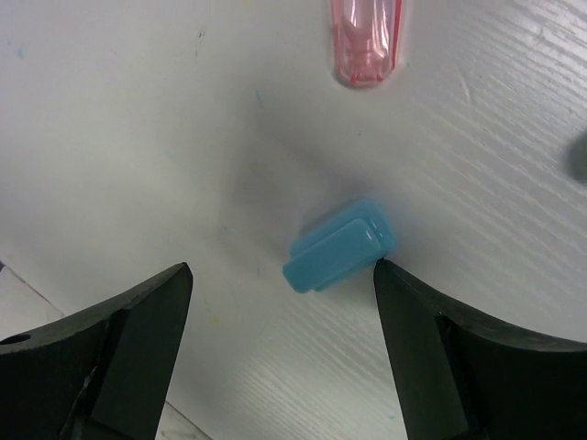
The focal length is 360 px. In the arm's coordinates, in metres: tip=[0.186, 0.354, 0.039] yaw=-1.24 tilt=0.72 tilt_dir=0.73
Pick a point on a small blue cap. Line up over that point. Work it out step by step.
Small blue cap: pixel (358, 236)
Going straight down, the gripper lands at: (285, 266)
Gap right in the image ≈ 0.030 m
Gap up in the image ≈ 0.015 m
Image right, in the arm's axes = (cos(yaw), sin(yaw)) = (cos(-1.24), sin(-1.24)) = (0.325, -0.946)
Image up, in the arm's axes = (-sin(yaw), cos(yaw)) = (0.946, 0.325)
Move = gap right × image right + gap up × image up = 0.030 × (0.325, -0.946) + 0.015 × (0.946, 0.325) = (0.024, -0.024) m
Target = tip + move = (0.186, 0.354) + (0.024, -0.024) = (0.210, 0.330) m
Length of the move = √(0.024² + (-0.024)²) = 0.034 m
Lined up before the move (within 0.02 m)? 0.034 ≥ 0.02, so no
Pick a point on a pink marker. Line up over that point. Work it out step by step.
Pink marker: pixel (365, 23)
Going straight down, the gripper lands at: (285, 266)
Gap right in the image ≈ 0.030 m
Gap up in the image ≈ 0.091 m
Image right, in the arm's axes = (cos(yaw), sin(yaw)) = (cos(-1.24), sin(-1.24)) = (0.325, -0.946)
Image up, in the arm's axes = (-sin(yaw), cos(yaw)) = (0.946, 0.325)
Move = gap right × image right + gap up × image up = 0.030 × (0.325, -0.946) + 0.091 × (0.946, 0.325) = (0.096, 0.001) m
Target = tip + move = (0.186, 0.354) + (0.096, 0.001) = (0.282, 0.355) m
Length of the move = √(0.096² + 0.001²) = 0.096 m
Lined up before the move (within 0.02 m)? 0.096 ≥ 0.02, so no
